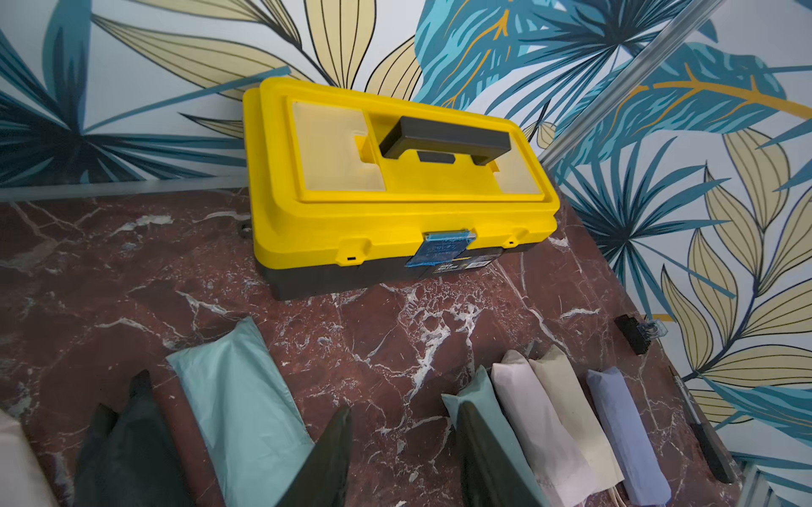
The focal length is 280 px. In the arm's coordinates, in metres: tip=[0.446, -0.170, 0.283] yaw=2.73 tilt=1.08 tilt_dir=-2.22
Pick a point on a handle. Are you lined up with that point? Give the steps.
Handle: pixel (415, 132)
Where the gripper would land, going straight down: (306, 434)
Error right in the image ≈ 0.027 m
Error up in the image ≈ 0.198 m
Image right, in the arm's axes = (cos(yaw), sin(yaw)) = (cos(2.73), sin(2.73)) = (-0.916, 0.400)
Image up, in the arm's axes = (-sin(yaw), cos(yaw)) = (-0.400, -0.916)
Move = error right · image right + error up · image up = 0.027 · (-0.916, 0.400) + 0.198 · (-0.400, -0.916) = (-0.104, -0.171) m
Target = tip + move = (0.446, -0.170) + (-0.104, -0.171) = (0.342, -0.341) m
Distance to move = √((-0.104)² + (-0.171)²) = 0.200 m
Lined up (within 0.02 m)? 0.200 ≥ 0.02, so no
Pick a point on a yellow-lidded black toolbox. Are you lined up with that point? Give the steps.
Yellow-lidded black toolbox: pixel (396, 189)
Where the gripper would land, going straight down: (306, 434)
Error right in the image ≈ 0.027 m
Error up in the image ≈ 0.176 m
Image right, in the arm's axes = (cos(yaw), sin(yaw)) = (cos(2.73), sin(2.73)) = (-0.916, 0.400)
Image up, in the arm's axes = (-sin(yaw), cos(yaw)) = (-0.400, -0.916)
Move = error right · image right + error up · image up = 0.027 · (-0.916, 0.400) + 0.176 · (-0.400, -0.916) = (-0.095, -0.150) m
Target = tip + move = (0.446, -0.170) + (-0.095, -0.150) = (0.351, -0.320) m
Distance to move = √((-0.095)² + (-0.150)²) = 0.178 m
Lined up (within 0.02 m)? 0.178 ≥ 0.02, so no
